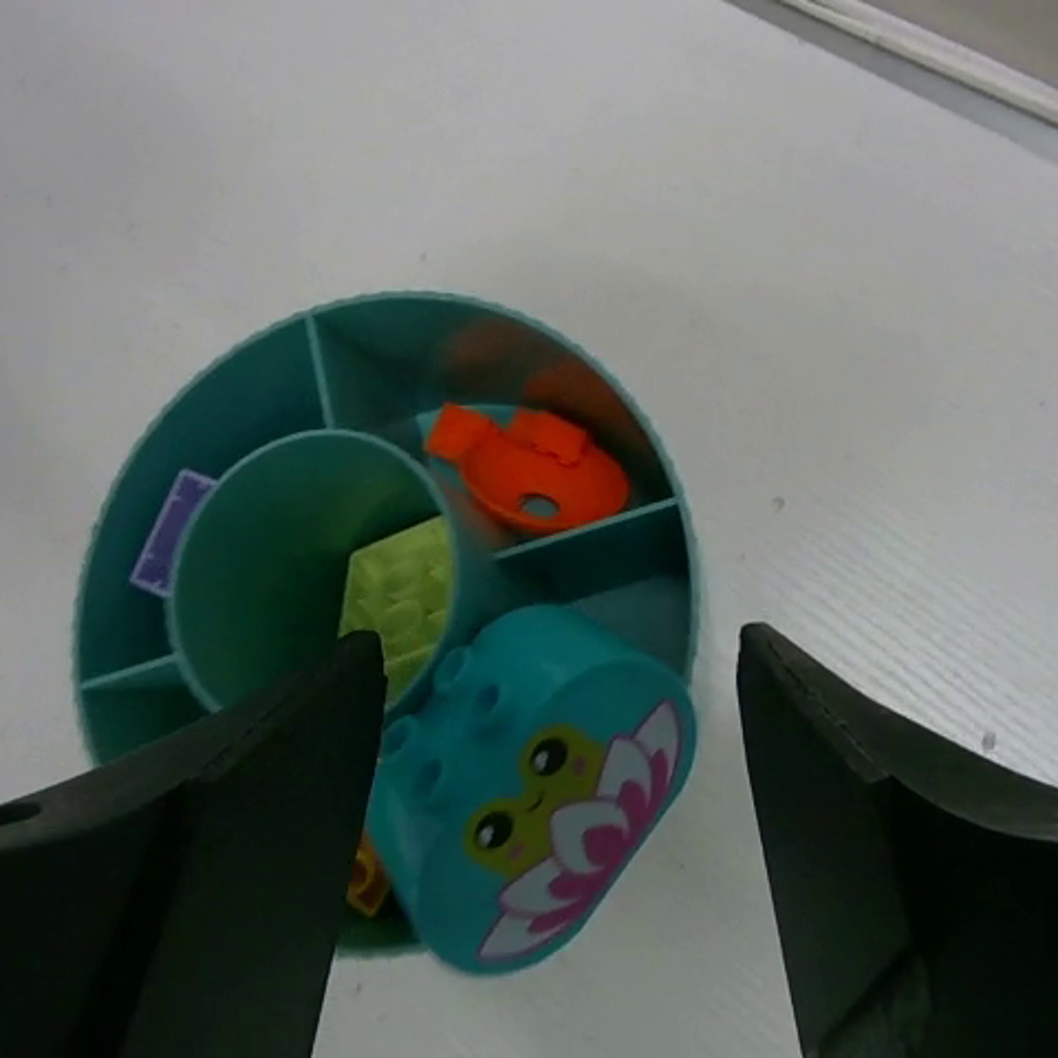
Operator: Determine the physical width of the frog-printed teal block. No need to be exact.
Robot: 6 centimetres
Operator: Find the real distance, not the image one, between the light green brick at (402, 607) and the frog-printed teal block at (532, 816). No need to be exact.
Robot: 8 centimetres
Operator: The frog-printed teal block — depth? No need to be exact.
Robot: 15 centimetres
